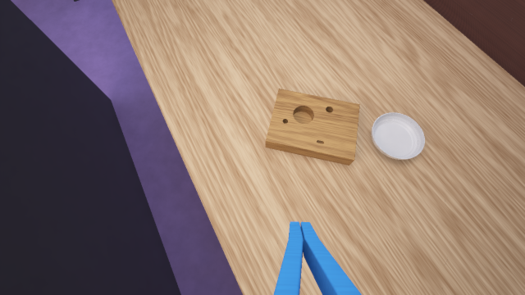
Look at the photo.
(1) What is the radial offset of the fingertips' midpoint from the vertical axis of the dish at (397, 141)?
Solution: Around 22.0 cm.
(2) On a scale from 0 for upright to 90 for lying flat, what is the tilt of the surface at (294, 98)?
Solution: Around 90°.
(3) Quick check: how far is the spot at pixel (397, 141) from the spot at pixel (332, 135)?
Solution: Around 10.1 cm.
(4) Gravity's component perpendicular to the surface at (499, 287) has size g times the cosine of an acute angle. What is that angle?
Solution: Around 0°.
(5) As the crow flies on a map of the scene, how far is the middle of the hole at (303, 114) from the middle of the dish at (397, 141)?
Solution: Around 13.5 cm.
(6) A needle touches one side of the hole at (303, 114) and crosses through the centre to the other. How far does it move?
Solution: Around 3.0 cm.
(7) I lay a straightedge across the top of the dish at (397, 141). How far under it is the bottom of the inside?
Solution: Around 1.4 cm.
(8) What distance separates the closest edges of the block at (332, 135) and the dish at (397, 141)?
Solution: Around 2.2 cm.
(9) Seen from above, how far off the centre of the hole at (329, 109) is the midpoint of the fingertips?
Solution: Around 19.2 cm.
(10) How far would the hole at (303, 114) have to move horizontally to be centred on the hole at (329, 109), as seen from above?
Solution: Around 3.9 cm.
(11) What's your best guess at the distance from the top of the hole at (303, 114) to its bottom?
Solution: Around 1.6 cm.
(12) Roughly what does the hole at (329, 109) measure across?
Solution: Around 1.1 cm.
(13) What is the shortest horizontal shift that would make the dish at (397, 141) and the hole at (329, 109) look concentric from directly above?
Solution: Around 10.1 cm.
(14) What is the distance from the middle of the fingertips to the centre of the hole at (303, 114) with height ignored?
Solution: Around 17.2 cm.
